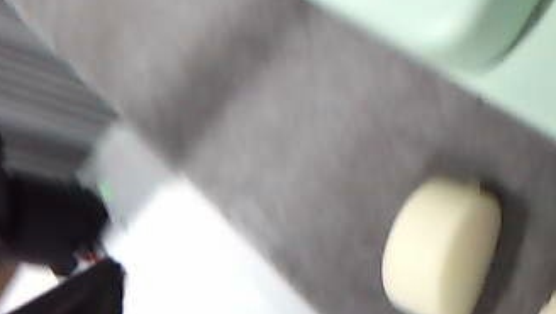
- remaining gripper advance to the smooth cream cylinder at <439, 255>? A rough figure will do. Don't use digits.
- seven inches
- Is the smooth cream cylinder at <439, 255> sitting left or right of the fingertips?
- right
